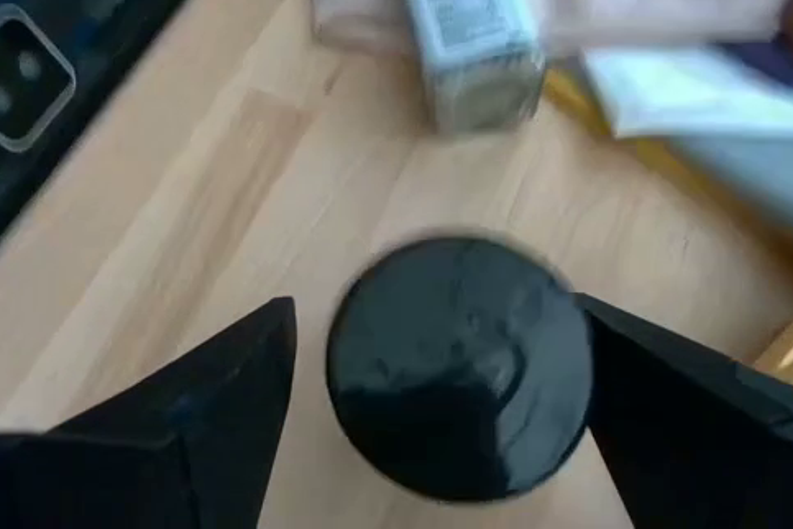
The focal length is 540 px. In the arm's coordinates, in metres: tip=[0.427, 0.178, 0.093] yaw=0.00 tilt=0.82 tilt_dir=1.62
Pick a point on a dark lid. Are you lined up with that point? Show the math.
Dark lid: pixel (460, 360)
Spot straight below the gripper: (424, 326)
Gap right in the image ≈ 0.004 m
Gap up in the image ≈ -0.012 m
Image right, in the arm's axes = (cos(yaw), sin(yaw)) = (cos(0.00), sin(0.00)) = (1.000, 0.000)
Image up, in the arm's axes = (-sin(yaw), cos(yaw)) = (0.000, 1.000)
Move = gap right * image right + gap up * image up = 0.004 * (1.000, 0.000) + (-0.012) * (0.000, 1.000) = (0.004, -0.012) m
Target = tip + move = (0.427, 0.178) + (0.004, -0.012) = (0.431, 0.166) m
Distance to move = sqrt(0.004^2 + (-0.012)^2) = 0.013 m
Lined up (within 0.02 m)? 0.013 < 0.02, so yes
